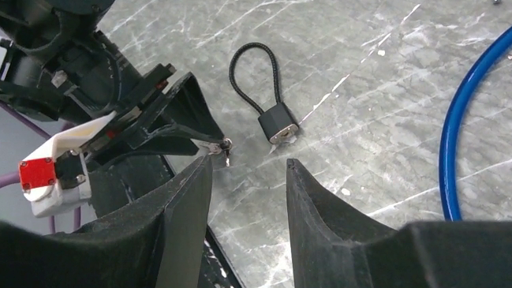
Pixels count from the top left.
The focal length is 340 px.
[request] how wide would u say the small black padlock at <278, 123> is
A rough figure will do.
[reply] around 3 cm
[request] the depth at the small black padlock at <278, 123>? A rough figure will do.
[reply] around 35 cm
